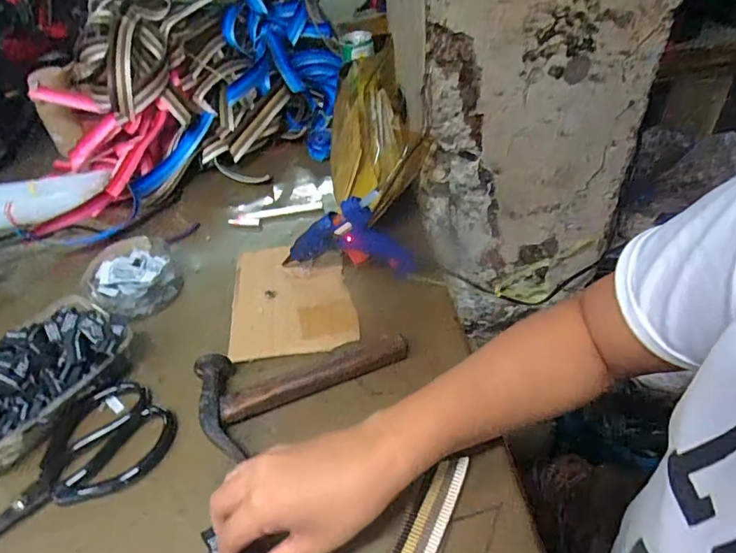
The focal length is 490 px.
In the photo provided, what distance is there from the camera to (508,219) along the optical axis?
0.547 metres

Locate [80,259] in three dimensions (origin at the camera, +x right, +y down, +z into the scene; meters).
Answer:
(-0.359, -0.021, 0.599)

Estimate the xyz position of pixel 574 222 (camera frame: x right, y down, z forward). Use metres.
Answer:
(0.233, -0.061, 0.562)

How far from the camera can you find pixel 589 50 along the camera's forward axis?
1.422ft

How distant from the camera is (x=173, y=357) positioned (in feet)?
1.574

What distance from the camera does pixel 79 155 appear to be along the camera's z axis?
2.471 ft

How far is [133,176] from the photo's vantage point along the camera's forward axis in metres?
0.692

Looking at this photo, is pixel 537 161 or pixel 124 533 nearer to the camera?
pixel 124 533

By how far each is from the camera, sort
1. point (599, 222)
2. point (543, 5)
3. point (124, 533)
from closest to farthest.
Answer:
point (124, 533)
point (543, 5)
point (599, 222)

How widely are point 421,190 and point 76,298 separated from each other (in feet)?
1.330

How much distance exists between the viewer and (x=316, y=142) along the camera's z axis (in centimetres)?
73.9

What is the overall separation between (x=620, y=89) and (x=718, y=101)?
26.16 inches

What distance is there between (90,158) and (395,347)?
2.012 feet

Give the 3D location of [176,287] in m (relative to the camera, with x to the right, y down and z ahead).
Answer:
(-0.217, 0.013, 0.548)

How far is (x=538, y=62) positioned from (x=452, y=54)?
78mm

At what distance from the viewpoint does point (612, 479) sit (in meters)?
0.517

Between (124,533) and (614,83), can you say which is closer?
(124,533)

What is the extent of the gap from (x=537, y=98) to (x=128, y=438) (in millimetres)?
471

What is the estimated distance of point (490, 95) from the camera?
0.449 metres

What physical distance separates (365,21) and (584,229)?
88.1 cm

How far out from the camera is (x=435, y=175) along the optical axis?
564 millimetres

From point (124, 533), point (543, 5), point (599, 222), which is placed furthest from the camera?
point (599, 222)

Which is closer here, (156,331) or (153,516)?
(153,516)
